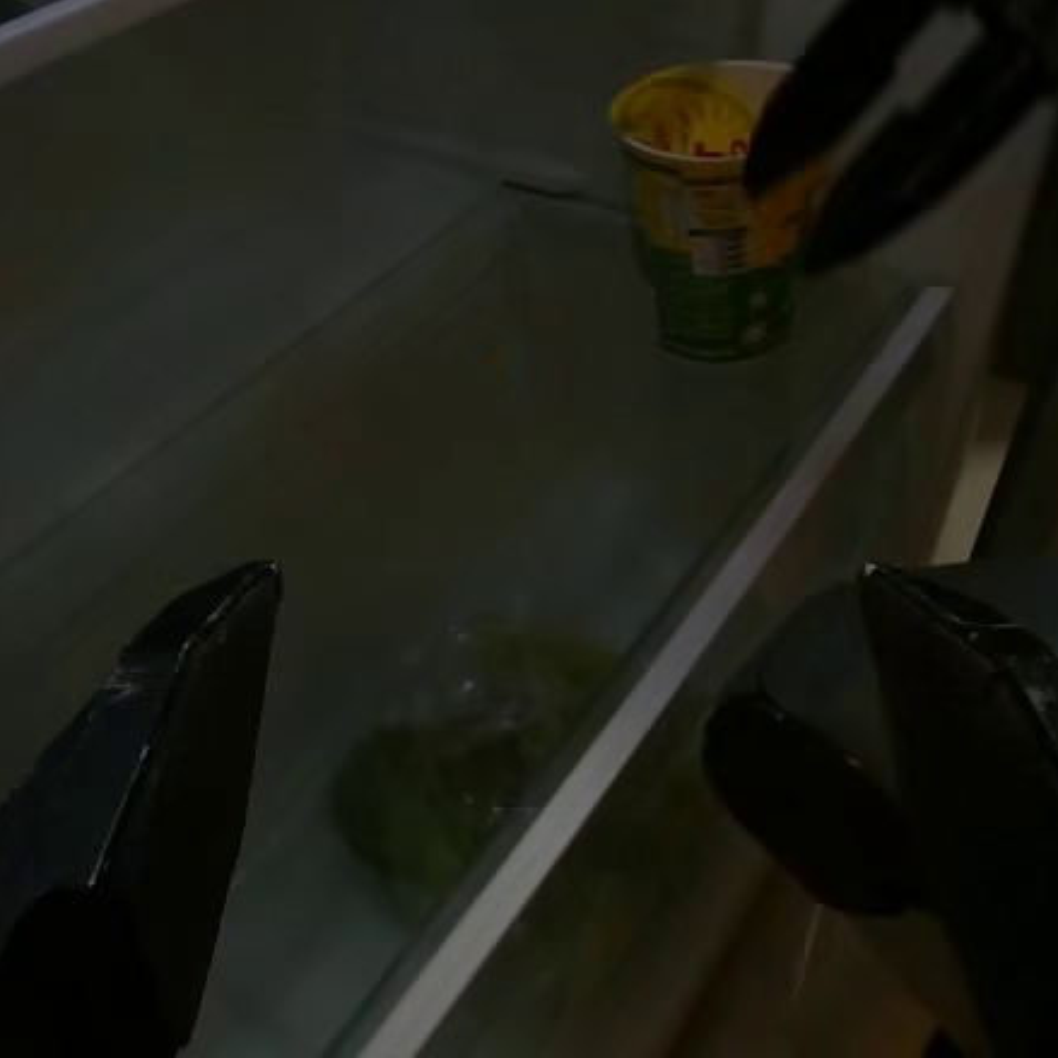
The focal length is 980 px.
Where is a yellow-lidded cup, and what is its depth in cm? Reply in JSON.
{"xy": [702, 218], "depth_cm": 36.8}
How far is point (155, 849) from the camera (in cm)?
7.2
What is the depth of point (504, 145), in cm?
51.2
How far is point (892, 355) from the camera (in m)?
0.406
